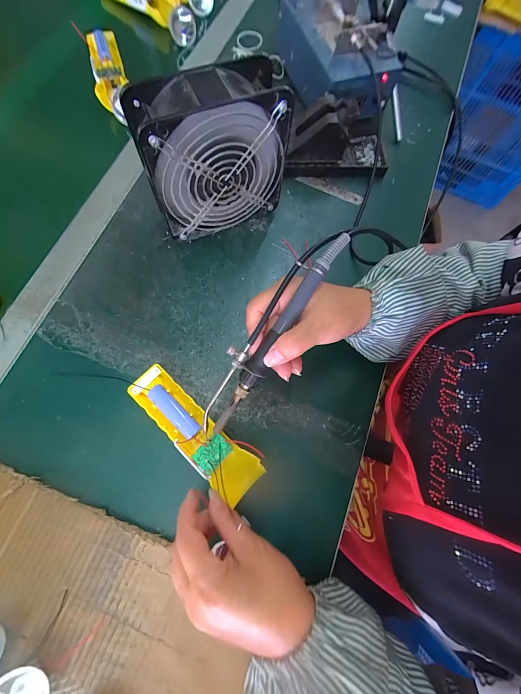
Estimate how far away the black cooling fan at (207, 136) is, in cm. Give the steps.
Edges: (136, 149), (294, 96)
Real size parallel to the image plane: about 18.5 cm
Apparent size = sqrt((294 - 136)^2 + (149 - 96)^2) = 167 px
Focal length: about 280 px
Distance = focal length * real size / apparent size = 280 * 18.5 / 167 = 31.0 cm
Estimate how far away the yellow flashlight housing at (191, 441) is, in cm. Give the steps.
Edges: (139, 377), (250, 488)
Real size parallel to the image plane: about 16.2 cm
Apparent size = sqrt((250 - 139)^2 + (488 - 377)^2) = 157 px
Distance = focal length * real size / apparent size = 280 * 16.2 / 157 = 28.9 cm
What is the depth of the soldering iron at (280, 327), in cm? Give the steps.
Edges: (346, 232), (208, 437)
Real size parallel to the image plane: about 21.0 cm
Apparent size = sqrt((346 - 208)^2 + (437 - 232)^2) = 247 px
Distance = focal length * real size / apparent size = 280 * 21.0 / 247 = 23.8 cm
